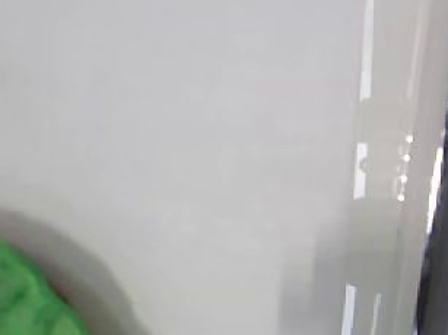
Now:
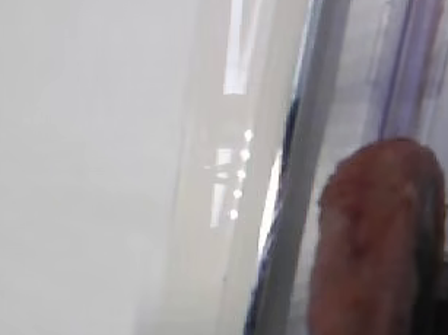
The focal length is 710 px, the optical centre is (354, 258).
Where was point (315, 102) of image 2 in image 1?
out of view
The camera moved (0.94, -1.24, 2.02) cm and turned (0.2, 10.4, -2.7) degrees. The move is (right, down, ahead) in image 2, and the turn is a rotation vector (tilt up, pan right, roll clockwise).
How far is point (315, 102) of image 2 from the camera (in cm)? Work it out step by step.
Same point in image 1: out of view, so can't triangulate
Depth by eye ≈ 17.8 cm
